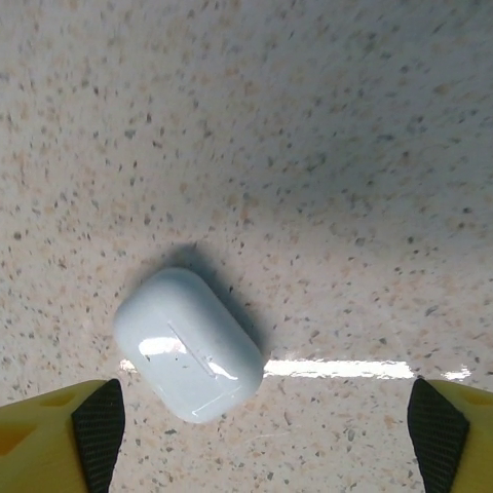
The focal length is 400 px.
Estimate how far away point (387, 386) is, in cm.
15.7
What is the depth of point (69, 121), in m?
0.161
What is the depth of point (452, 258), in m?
0.144
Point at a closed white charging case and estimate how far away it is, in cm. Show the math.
Location: (189, 344)
Opposite edges: (139, 288), (234, 405)
Size in the image = sqrt((234 - 139)**2 + (405 - 288)**2) = 151 px
Real size ~ 5.7 cm
Depth = focal length * real size / size in the image = 400 * 5.7 / 151 = 15.1 cm
